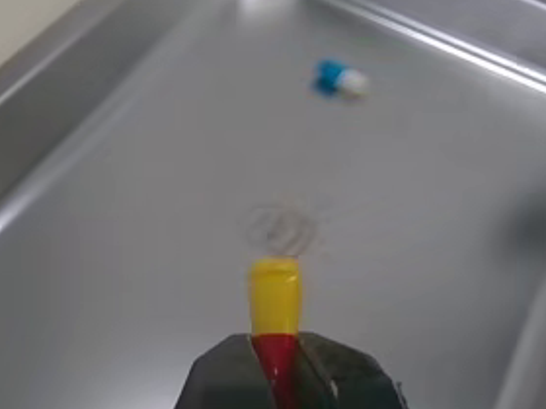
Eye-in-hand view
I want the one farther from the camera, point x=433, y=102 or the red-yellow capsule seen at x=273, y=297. point x=433, y=102
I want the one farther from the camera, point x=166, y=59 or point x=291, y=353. point x=166, y=59
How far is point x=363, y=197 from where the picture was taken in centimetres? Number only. 26.3
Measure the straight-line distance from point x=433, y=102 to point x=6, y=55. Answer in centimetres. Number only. 16.0
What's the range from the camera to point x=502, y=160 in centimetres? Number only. 28.6
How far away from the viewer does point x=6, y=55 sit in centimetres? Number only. 27.7
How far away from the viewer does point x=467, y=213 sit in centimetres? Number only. 26.6
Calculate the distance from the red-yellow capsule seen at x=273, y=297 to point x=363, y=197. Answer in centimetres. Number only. 16.8
